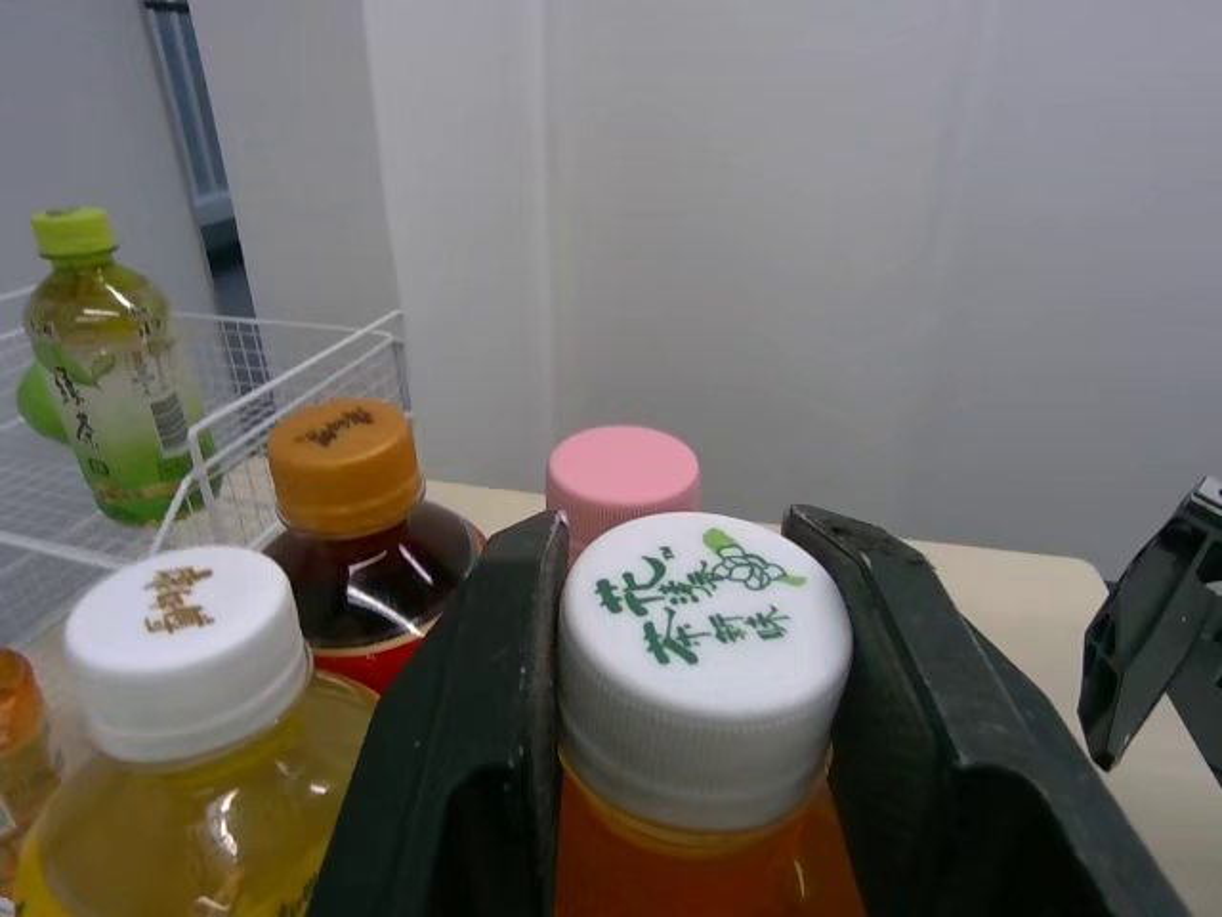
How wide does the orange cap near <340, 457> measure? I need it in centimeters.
I'd put it at 2.8 cm.
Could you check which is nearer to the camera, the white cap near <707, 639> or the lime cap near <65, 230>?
Looks like the white cap.
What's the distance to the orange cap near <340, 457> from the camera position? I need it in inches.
Looks like 5.9 in.
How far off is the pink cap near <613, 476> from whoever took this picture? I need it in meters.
0.136 m, roughly.
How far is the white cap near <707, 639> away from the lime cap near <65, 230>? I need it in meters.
About 0.388 m apart.
